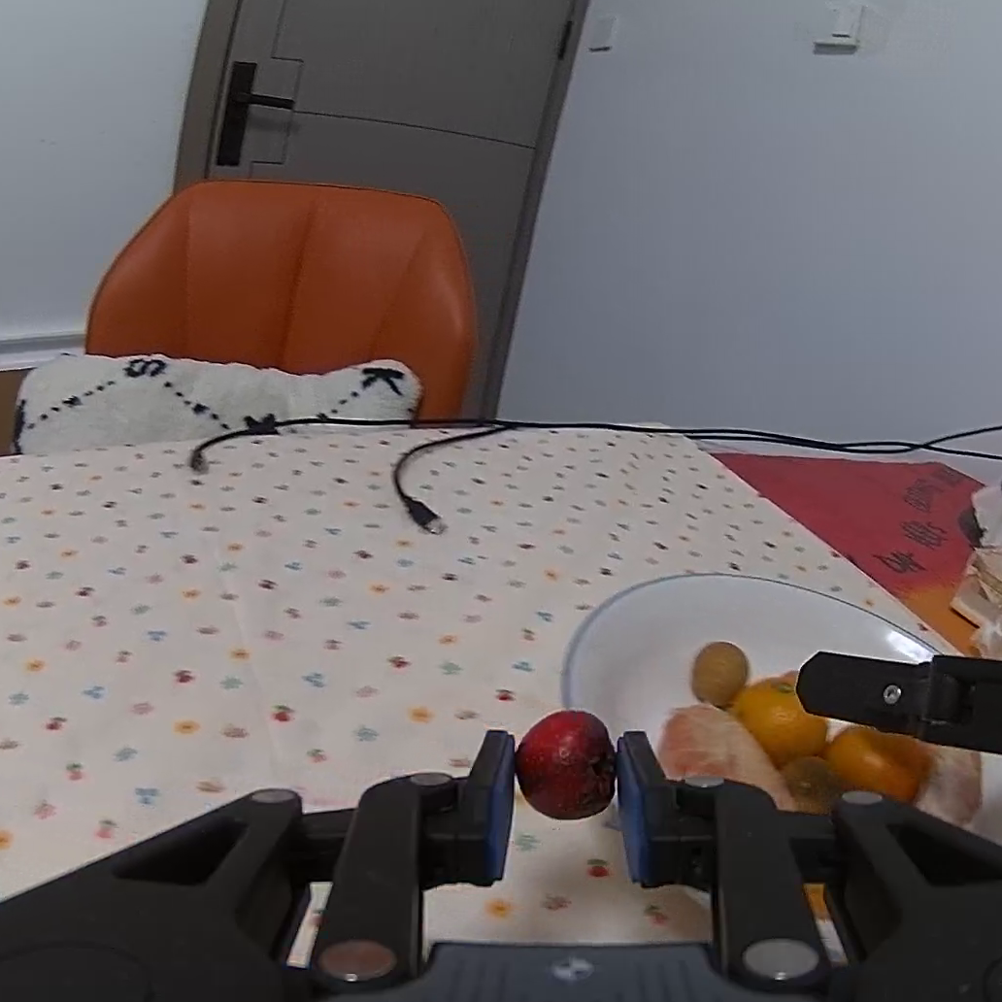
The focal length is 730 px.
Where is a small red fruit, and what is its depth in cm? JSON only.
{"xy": [565, 777], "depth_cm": 15.0}
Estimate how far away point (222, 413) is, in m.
0.700
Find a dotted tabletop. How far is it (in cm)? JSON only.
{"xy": [92, 629], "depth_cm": 25.6}
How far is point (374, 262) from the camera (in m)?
0.787
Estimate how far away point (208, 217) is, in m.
0.726
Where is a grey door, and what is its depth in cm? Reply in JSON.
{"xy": [384, 124], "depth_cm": 136.7}
